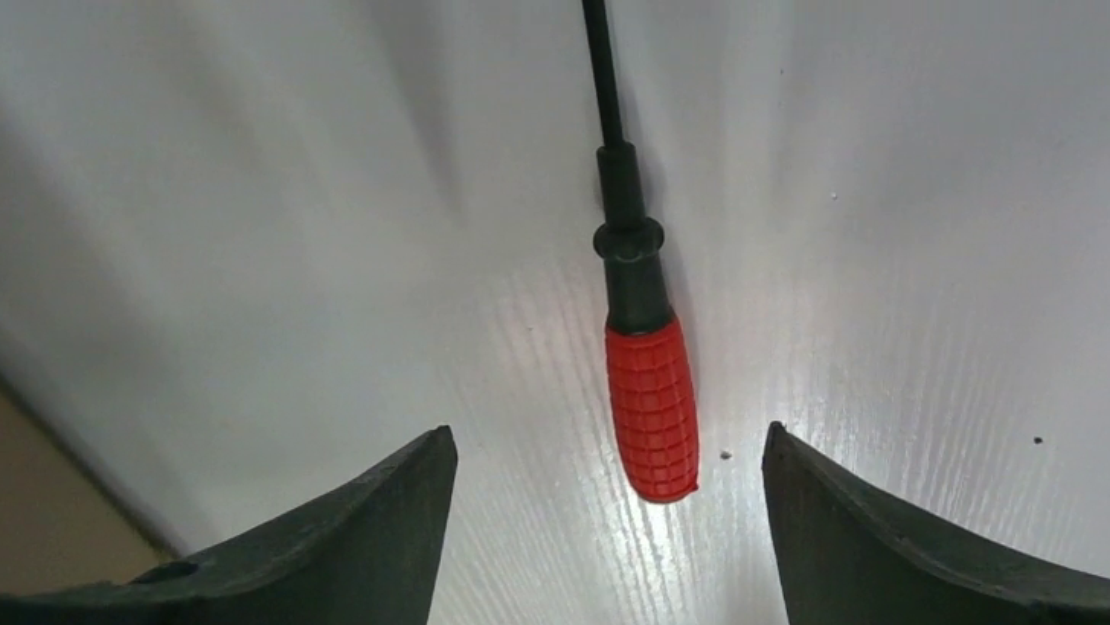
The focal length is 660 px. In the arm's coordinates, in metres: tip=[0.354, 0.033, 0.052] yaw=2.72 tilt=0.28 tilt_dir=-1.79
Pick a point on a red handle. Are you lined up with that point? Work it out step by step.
Red handle: at (651, 401)
Where the gripper would land: (611, 382)
Offset right in the picture: about 0.010 m
Offset up in the picture: about -0.003 m
Picture right, in the arm's axes = (cos(yaw), sin(yaw)) = (cos(2.72), sin(2.72)) = (-0.912, 0.409)
Picture up, in the arm's axes = (-sin(yaw), cos(yaw)) = (-0.409, -0.912)
Move = offset right * picture right + offset up * picture up = 0.010 * (-0.912, 0.409) + (-0.003) * (-0.409, -0.912) = (-0.008, 0.007) m
New position = tip + move = (0.354, 0.033) + (-0.008, 0.007) = (0.346, 0.040) m
Length of the move = sqrt((-0.008)^2 + 0.007^2) = 0.011 m
Lined up (within 0.02 m)? 0.011 < 0.02, so yes
